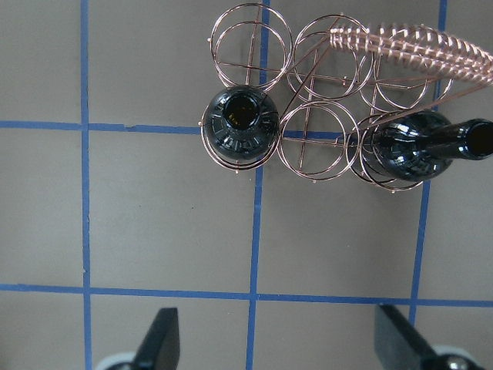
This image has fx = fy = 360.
**Question:** Does the end effector have to travel left to line up with the bottle at (240, 123)? (Y/N)
**Answer:** Y.

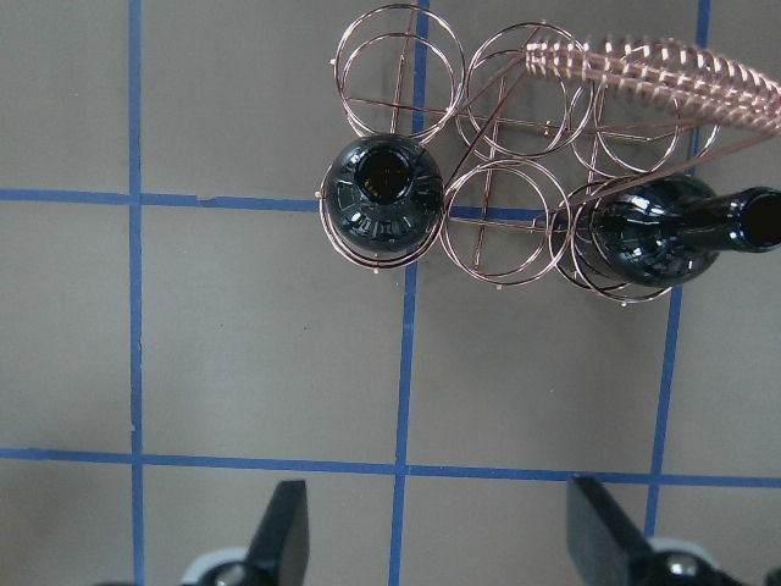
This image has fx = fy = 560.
**Question:** Does the end effector have to travel left to line up with the bottle at (383, 189)? (Y/N)
**Answer:** Y.

